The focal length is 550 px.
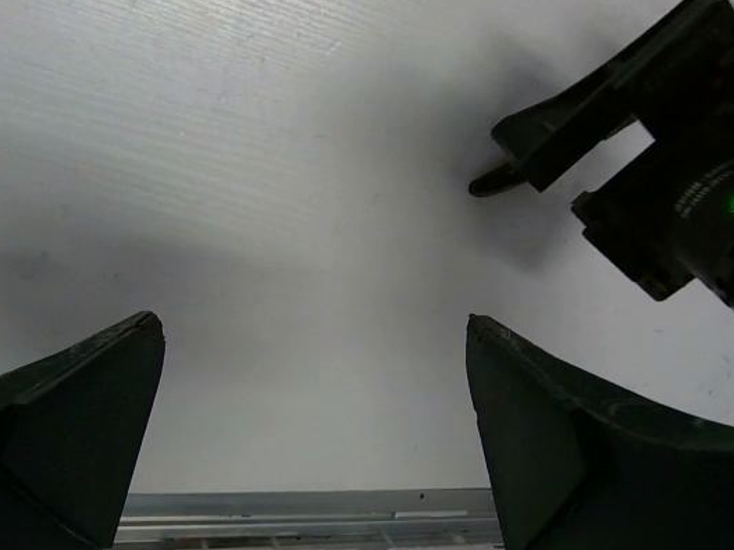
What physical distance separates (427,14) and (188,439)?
270 mm

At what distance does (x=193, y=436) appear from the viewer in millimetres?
314

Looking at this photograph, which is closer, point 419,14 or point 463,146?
point 419,14

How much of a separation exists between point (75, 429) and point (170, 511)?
272 mm

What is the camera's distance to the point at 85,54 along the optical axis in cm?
22.3

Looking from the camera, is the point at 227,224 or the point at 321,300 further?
the point at 321,300

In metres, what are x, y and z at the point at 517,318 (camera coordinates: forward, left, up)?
(0.391, -0.105, -0.031)

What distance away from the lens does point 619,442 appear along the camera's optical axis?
71 millimetres

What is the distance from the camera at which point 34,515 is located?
0.277ft

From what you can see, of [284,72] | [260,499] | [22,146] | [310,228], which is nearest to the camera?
[22,146]

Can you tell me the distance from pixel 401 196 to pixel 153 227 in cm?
13.7

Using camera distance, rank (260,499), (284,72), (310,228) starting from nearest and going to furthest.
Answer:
1. (284,72)
2. (310,228)
3. (260,499)

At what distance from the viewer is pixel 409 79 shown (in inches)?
11.49

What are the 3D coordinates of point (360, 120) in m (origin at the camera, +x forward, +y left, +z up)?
(0.288, 0.003, 0.082)

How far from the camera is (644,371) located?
47.9 centimetres

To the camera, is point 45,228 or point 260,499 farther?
point 260,499

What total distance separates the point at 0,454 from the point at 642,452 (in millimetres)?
86

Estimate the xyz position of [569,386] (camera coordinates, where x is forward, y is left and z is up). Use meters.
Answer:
(0.095, -0.034, -0.019)

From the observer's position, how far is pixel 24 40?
0.696 ft

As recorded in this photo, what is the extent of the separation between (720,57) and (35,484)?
0.899 ft

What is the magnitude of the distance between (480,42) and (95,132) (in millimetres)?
206

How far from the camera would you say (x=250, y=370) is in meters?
0.314

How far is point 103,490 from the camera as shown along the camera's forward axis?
0.361ft
